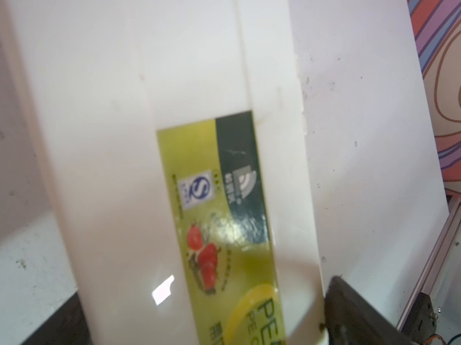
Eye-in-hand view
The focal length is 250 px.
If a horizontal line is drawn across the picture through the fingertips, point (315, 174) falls above it.
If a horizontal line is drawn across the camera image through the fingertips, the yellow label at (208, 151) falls above it.
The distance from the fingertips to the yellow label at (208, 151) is 5.7 centimetres.
